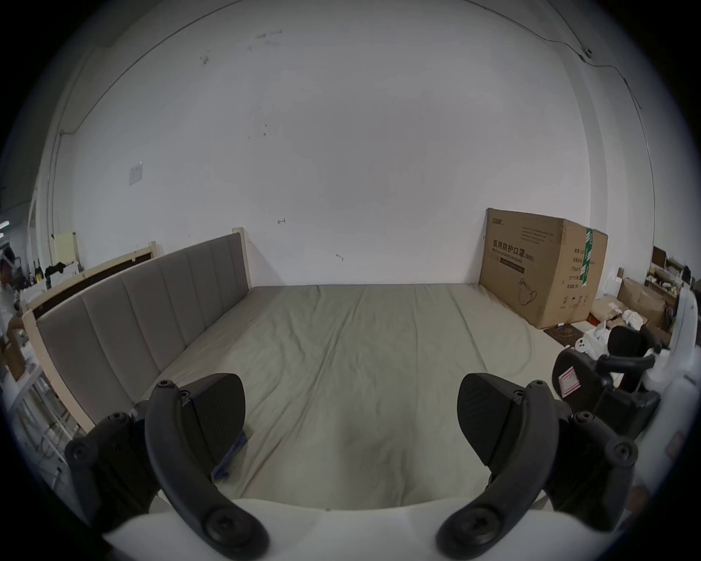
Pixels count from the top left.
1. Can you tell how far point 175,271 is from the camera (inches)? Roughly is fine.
23 in
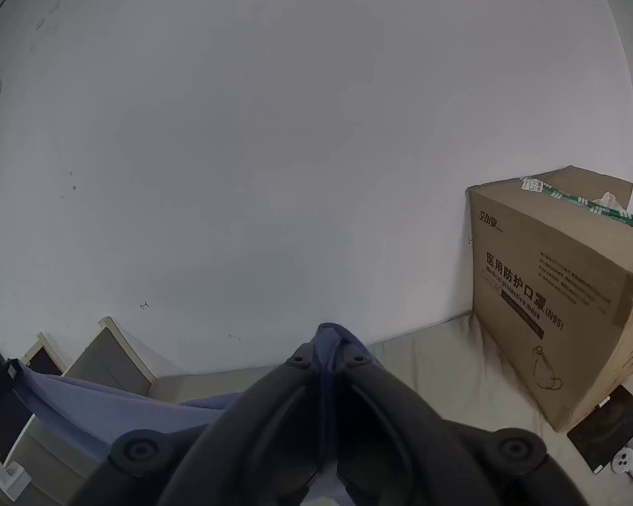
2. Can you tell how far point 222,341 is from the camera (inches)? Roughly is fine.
37 in
